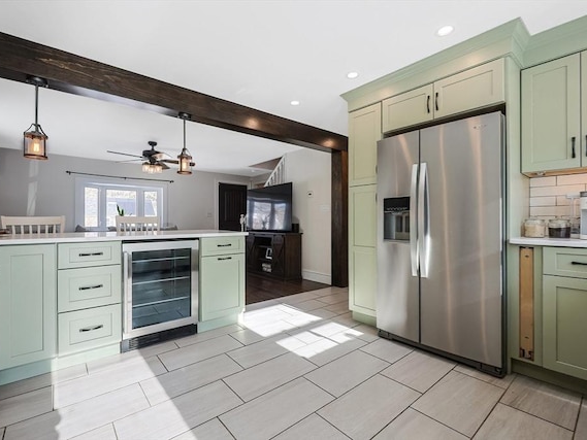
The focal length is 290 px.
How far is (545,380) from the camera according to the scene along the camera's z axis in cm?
197

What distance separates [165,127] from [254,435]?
12.8ft

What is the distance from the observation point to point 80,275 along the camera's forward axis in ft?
6.69

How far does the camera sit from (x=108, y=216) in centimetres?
624

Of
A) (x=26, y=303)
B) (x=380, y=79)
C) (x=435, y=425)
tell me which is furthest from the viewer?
(x=380, y=79)

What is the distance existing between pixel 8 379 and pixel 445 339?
3.03 metres

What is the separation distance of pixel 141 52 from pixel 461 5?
2.25 meters

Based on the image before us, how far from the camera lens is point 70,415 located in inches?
59.5

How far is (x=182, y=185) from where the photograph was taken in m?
7.19

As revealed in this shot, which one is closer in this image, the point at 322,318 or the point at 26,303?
the point at 26,303

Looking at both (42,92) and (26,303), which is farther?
(42,92)

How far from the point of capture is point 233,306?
9.46ft

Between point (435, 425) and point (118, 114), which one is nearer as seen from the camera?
point (435, 425)

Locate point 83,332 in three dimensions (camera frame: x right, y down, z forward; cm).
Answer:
(-156, 83, 204)

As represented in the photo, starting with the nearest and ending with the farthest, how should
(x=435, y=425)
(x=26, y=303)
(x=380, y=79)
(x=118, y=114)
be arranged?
(x=435, y=425) < (x=26, y=303) < (x=380, y=79) < (x=118, y=114)

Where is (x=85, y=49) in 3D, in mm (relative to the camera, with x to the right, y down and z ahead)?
(-1587, -1295, 2107)

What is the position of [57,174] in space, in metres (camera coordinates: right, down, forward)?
(-4.80, -0.92, 5.60)

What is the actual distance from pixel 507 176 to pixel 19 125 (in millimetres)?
5643

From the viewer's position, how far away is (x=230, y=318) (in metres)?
2.90

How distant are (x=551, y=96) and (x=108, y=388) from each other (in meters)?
3.56

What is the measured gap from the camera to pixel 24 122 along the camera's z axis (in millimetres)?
3674

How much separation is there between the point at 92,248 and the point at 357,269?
2.38 metres

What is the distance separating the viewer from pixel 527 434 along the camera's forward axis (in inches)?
57.9
